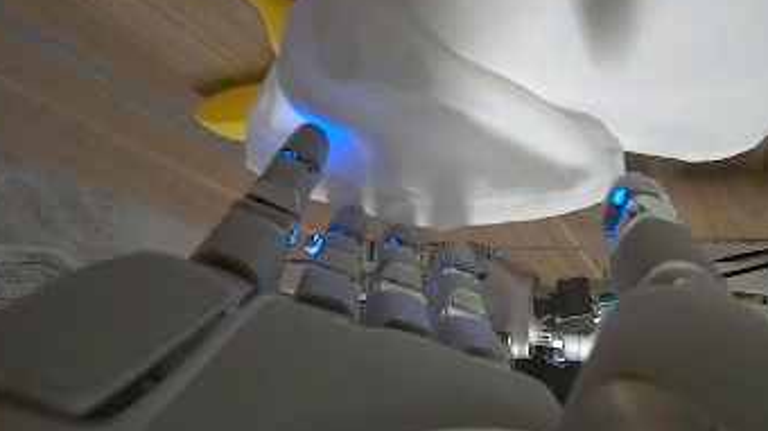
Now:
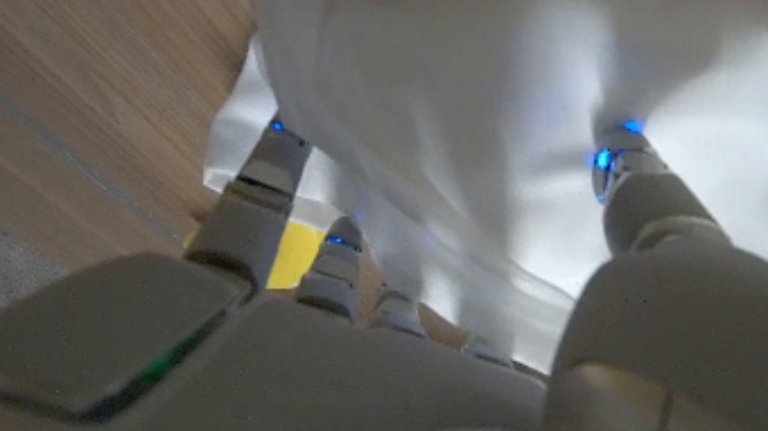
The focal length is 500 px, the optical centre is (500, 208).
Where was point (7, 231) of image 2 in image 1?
[16, 154]
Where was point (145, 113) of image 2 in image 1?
out of view
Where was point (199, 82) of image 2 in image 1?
out of view
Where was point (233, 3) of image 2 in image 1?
out of view
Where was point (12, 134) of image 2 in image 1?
out of view
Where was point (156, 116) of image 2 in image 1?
out of view
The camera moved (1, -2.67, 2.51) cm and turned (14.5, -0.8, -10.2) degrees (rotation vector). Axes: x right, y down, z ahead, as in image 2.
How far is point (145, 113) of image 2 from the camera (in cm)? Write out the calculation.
In image 1: out of view, so can't triangulate
Depth ≈ 26.1 cm
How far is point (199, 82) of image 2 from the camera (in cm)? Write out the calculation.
In image 1: out of view, so can't triangulate
Depth ≈ 22.8 cm
